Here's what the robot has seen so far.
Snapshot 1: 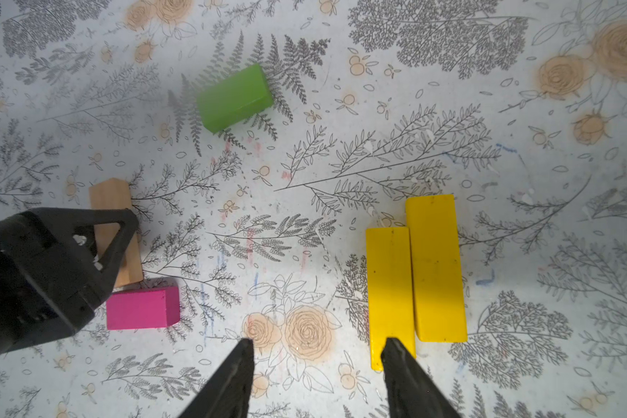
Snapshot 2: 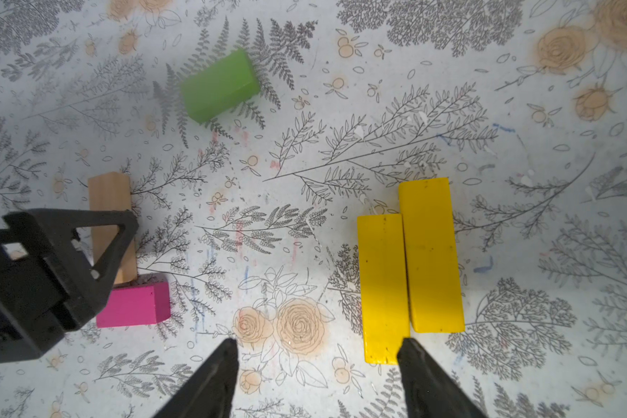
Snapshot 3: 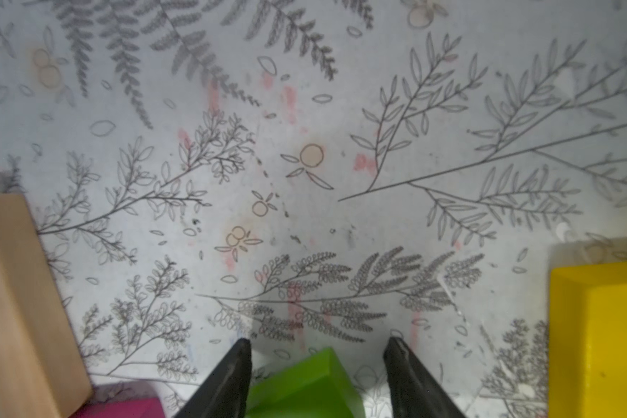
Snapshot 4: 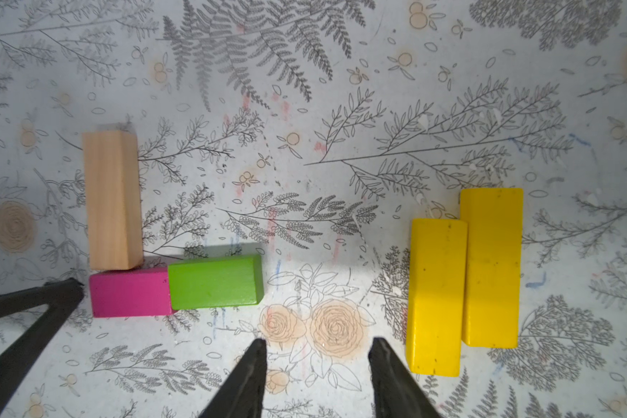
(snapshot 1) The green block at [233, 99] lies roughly 19 cm from the fingertips.
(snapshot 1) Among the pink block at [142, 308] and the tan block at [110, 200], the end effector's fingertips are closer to the pink block.
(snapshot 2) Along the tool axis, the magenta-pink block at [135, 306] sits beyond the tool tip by 8 cm.
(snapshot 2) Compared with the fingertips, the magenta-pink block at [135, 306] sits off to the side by 15 cm to the left.
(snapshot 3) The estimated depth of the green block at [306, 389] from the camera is 9 cm.
